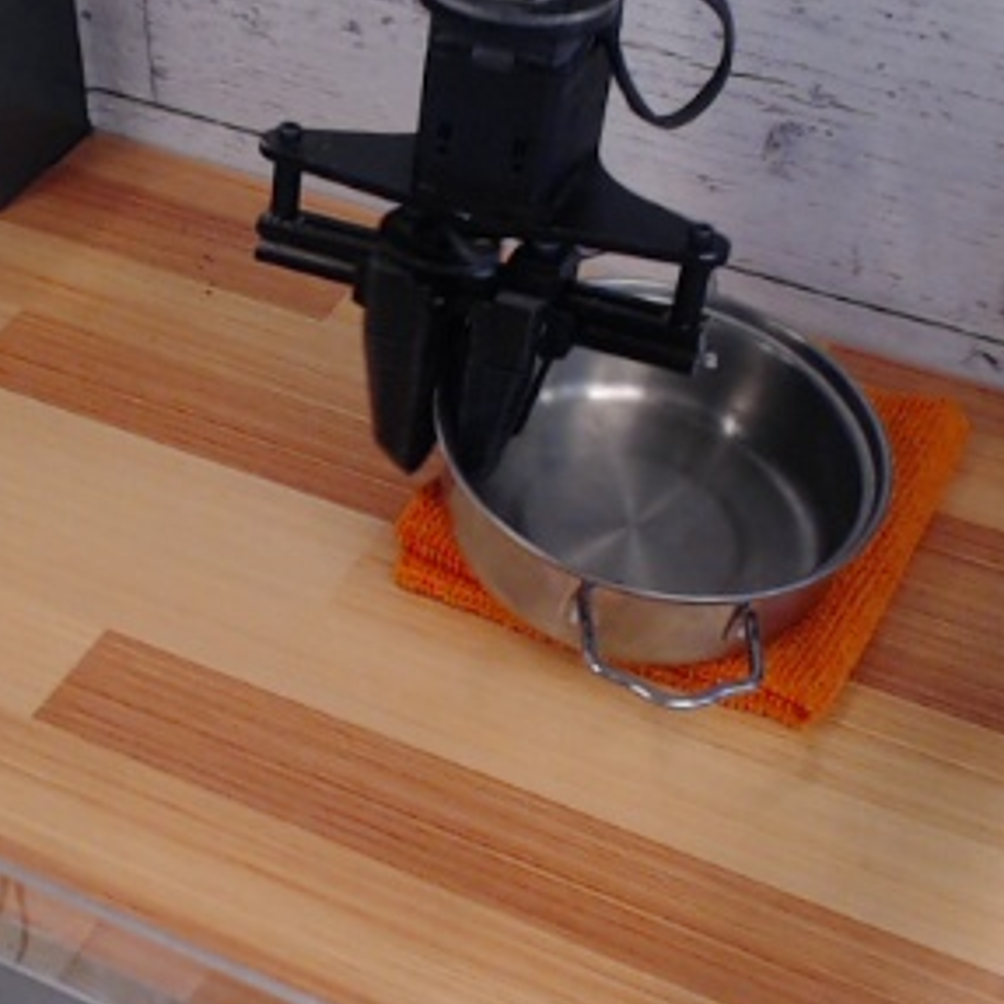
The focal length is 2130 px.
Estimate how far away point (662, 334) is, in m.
0.442
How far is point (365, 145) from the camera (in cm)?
45.5
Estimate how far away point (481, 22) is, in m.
0.403
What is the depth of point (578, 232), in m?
0.431
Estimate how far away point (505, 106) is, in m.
0.420
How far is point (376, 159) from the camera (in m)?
0.450
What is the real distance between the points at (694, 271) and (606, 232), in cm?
2.0
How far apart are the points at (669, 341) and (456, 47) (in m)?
0.075
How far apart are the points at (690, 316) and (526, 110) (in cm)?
5.6
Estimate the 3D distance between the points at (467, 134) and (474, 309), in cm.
4.3
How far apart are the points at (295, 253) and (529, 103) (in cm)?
7.0
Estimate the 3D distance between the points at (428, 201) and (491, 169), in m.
0.016
